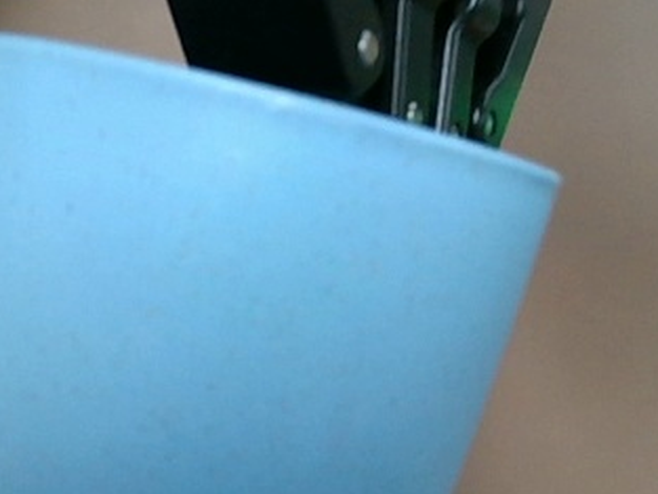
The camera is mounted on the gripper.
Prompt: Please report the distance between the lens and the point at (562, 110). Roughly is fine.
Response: 75 cm.

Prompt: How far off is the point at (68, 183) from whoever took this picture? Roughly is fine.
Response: 8 cm.

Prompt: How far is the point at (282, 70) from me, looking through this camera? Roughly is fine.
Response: 17 cm.

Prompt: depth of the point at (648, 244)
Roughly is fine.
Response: 67 cm.

